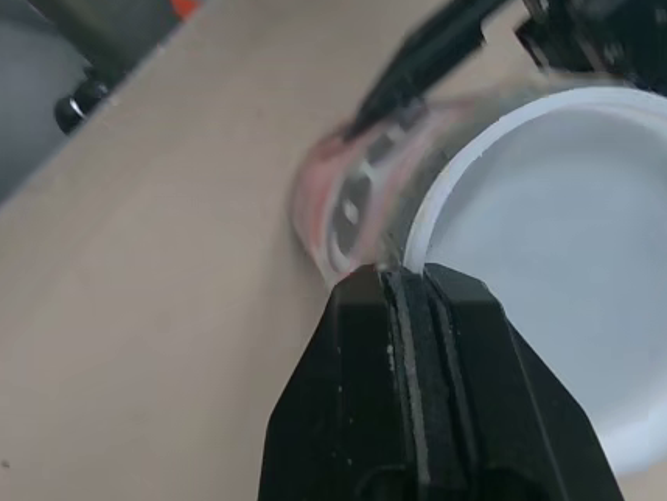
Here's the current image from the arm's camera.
[request] How much distance separates the camera from the spot at pixel column 123, row 335? Use a full sentence.
[reply] The spot at pixel column 123, row 335 sits 0.222m from the camera.
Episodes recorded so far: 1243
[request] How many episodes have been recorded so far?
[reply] So far, 1243 episodes have been recorded.
[request] When you look at this photo, can you tell me which of the two, the spot at pixel column 224, row 87 or the spot at column 599, row 254, is positioned farther away from the camera that took it? Use a full sentence.
[reply] Of the spot at pixel column 224, row 87 and the spot at column 599, row 254, the more remote from the camera is the spot at pixel column 224, row 87.
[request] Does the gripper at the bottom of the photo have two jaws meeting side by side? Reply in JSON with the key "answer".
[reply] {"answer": "yes"}
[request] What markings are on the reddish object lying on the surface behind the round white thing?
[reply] Dark grey and whitish patches
[request] Next: the spot at pixel column 391, row 232 or the spot at pixel column 95, row 143, which is closer to the camera? Use a full sentence.
[reply] Depth-wise, of the spot at pixel column 391, row 232 and the spot at pixel column 95, row 143, the nearer is the spot at pixel column 391, row 232.
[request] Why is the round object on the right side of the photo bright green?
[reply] It isn't green; it's white
[request] Which is nearer to us in this shot, the spot at pixel column 185, row 288 or the spot at pixel column 661, row 47? Use a full sentence.
[reply] Between the spot at pixel column 661, row 47 and the spot at pixel column 185, row 288, the nearer to the camera turns out to be the spot at pixel column 661, row 47.
